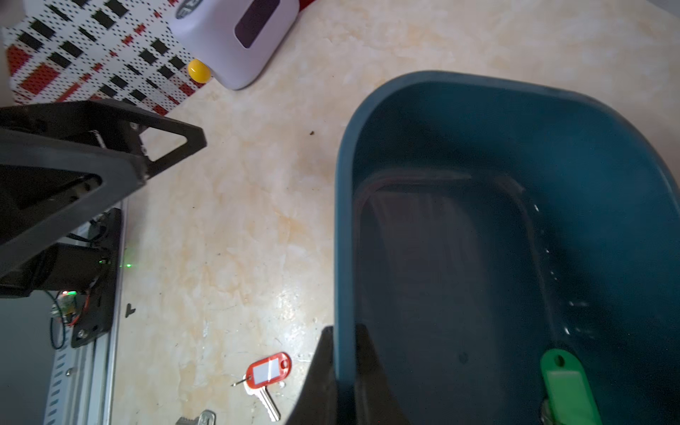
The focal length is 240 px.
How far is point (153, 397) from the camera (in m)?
0.28
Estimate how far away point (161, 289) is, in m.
0.33
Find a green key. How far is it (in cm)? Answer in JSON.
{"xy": [568, 386], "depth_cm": 12.7}
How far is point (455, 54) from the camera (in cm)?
27.9
